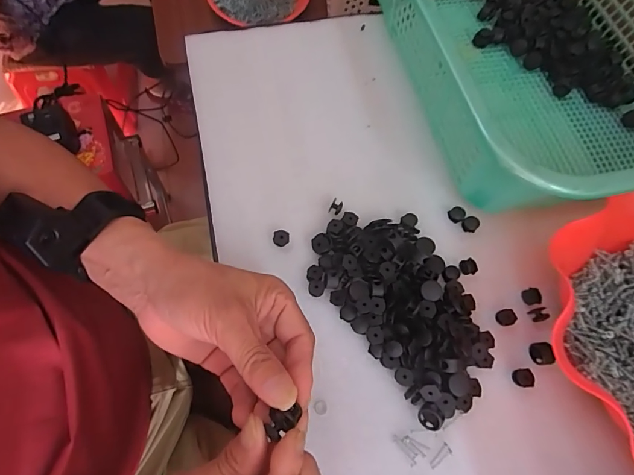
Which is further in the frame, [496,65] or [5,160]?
[496,65]

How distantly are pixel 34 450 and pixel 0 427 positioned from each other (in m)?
0.030

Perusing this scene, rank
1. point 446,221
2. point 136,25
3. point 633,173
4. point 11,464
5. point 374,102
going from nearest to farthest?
point 11,464
point 633,173
point 446,221
point 374,102
point 136,25

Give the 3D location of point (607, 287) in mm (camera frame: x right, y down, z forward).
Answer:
(228, 40, 328)

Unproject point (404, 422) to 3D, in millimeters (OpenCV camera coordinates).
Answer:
(63, 138, 292)

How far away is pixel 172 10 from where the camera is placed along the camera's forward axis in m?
0.709

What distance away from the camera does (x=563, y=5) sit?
0.472 meters

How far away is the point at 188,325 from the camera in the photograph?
0.226 meters

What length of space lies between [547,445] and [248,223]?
0.286 m

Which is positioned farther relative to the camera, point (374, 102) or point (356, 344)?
point (374, 102)

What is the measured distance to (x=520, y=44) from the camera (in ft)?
1.434

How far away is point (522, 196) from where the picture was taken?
34.2 cm

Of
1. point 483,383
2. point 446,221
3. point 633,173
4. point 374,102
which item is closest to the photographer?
point 633,173

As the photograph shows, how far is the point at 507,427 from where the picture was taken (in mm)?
301

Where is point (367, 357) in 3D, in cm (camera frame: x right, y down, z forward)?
(3.9, 9.5, 30.9)

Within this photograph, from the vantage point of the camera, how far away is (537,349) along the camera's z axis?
0.317 m

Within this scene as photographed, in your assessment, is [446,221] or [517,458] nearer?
[517,458]

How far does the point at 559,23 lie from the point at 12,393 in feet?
2.053

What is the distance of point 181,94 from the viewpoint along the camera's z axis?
1223mm

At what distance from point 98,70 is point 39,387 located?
1.046 meters

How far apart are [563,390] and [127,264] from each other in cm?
33.6

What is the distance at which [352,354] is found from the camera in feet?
1.011

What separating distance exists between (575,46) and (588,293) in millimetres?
269
